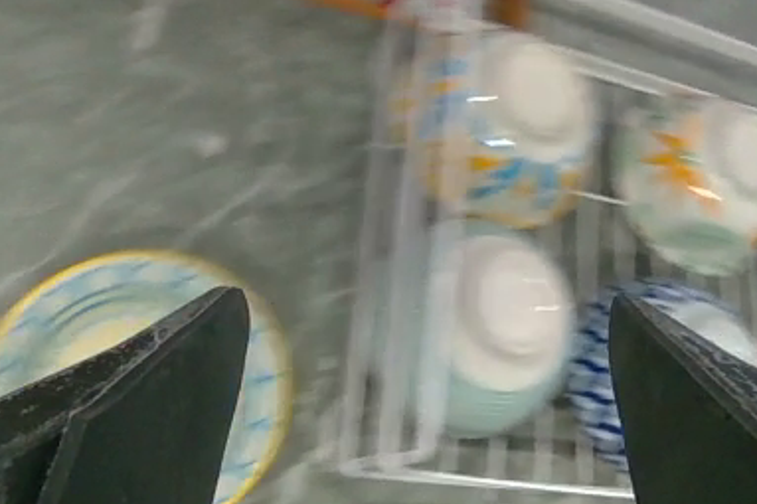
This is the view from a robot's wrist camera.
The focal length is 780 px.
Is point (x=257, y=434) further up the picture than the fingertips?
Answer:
No.
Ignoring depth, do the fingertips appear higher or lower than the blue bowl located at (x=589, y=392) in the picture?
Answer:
Higher.
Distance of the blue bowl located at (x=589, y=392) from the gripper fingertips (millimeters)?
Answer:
273 mm.
